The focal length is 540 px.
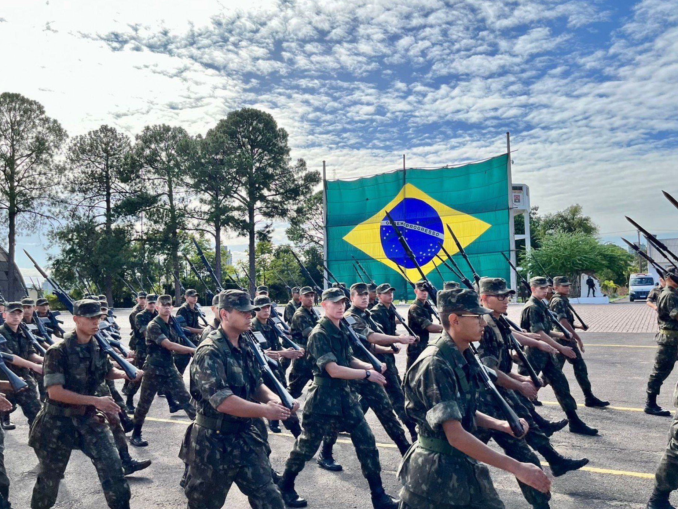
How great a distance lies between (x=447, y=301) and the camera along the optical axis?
10.3ft

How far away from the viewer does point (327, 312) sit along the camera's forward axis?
5.46 m

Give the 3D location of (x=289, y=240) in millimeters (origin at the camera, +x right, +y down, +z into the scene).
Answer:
(-4783, -1384, 52601)

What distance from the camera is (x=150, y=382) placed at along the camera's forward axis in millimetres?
7517

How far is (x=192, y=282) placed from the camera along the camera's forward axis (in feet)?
157

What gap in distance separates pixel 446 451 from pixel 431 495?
0.24 m

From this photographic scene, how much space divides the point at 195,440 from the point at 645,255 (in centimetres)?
603

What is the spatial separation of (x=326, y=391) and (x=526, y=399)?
2407 mm

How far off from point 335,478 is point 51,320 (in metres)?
8.07

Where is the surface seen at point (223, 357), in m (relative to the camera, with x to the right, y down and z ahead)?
(-0.77, 0.69, 3.62)

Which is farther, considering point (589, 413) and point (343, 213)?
point (343, 213)

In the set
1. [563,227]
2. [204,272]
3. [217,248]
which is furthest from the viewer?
[563,227]

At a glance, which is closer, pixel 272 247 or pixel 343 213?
pixel 343 213

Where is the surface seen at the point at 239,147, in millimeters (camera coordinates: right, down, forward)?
(-8105, -8685, 43962)

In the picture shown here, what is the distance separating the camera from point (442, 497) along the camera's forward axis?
113 inches

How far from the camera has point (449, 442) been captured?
2.87 meters

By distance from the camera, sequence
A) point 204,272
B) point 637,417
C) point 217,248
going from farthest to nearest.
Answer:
1. point 217,248
2. point 204,272
3. point 637,417

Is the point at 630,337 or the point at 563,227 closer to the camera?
the point at 630,337

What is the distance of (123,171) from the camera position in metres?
42.4

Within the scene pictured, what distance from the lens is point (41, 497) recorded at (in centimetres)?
427

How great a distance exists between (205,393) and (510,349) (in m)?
3.77

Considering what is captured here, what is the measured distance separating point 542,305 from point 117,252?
3770cm

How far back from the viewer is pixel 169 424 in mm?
8248
